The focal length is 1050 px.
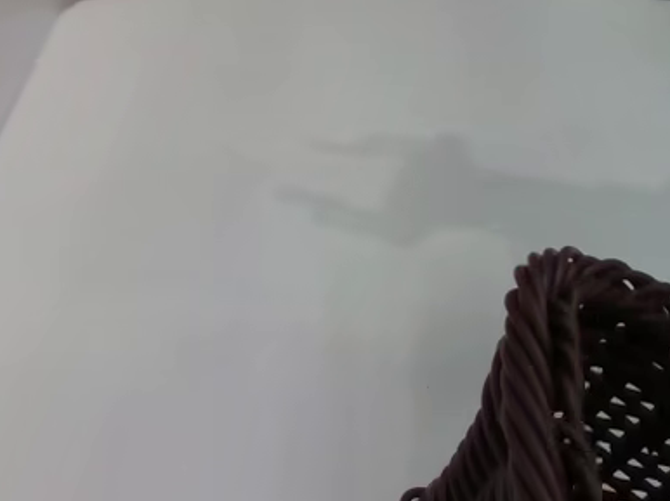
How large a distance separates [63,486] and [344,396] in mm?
138

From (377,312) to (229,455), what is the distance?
0.110m

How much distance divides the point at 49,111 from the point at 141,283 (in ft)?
0.661

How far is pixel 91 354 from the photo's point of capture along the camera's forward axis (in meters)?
0.553

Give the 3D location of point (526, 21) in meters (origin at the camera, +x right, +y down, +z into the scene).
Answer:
(0.131, -0.157, 0.731)

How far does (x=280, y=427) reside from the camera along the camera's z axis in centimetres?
50.2

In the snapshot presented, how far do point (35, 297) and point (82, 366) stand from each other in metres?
0.065

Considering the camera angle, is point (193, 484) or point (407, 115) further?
point (407, 115)

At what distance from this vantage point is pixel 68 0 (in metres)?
0.824

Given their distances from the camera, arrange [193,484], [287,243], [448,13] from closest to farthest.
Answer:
[193,484] < [287,243] < [448,13]

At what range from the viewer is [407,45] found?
730 millimetres

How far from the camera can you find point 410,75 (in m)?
0.705

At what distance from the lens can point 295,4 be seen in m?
0.793

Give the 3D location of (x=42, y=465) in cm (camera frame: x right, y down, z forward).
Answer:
(-13.9, 10.3, 50.2)

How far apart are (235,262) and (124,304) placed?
6.5 centimetres

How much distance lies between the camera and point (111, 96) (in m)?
0.734

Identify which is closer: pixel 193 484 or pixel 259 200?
pixel 193 484

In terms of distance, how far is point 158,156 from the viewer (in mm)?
676

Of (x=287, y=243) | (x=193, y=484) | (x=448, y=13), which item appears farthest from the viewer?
(x=448, y=13)

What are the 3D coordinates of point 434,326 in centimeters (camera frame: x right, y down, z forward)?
(5.1, 3.9, 53.7)

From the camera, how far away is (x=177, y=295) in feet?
1.894

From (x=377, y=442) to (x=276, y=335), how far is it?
89 mm

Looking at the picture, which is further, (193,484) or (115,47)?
(115,47)
